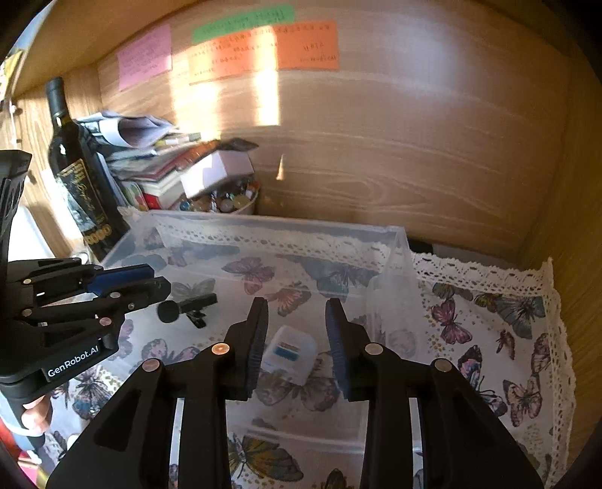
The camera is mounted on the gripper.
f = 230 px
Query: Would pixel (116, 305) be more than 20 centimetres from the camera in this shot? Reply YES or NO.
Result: NO
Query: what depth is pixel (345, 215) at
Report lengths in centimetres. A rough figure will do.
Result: 32 centimetres
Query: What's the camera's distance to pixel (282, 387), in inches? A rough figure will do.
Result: 6 inches
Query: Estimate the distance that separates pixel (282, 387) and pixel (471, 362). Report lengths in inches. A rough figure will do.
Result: 7 inches
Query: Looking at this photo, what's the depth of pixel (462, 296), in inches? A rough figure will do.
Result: 8 inches
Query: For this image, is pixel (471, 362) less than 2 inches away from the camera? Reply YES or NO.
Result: NO
